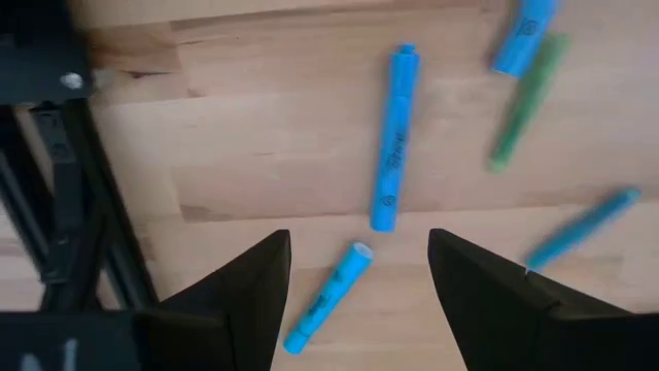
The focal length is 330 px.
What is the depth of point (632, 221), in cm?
24.2
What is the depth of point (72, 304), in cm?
20.8
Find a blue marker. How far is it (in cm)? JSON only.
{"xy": [404, 70], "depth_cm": 19.8}
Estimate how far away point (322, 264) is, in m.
0.27
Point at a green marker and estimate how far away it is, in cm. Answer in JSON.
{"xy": [536, 80], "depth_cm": 20.4}
